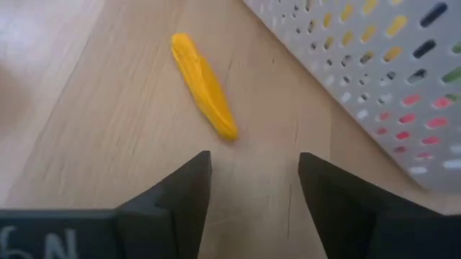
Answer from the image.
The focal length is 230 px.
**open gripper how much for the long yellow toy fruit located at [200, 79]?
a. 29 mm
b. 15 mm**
b.

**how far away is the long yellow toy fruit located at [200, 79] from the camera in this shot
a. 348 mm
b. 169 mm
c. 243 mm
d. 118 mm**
d.

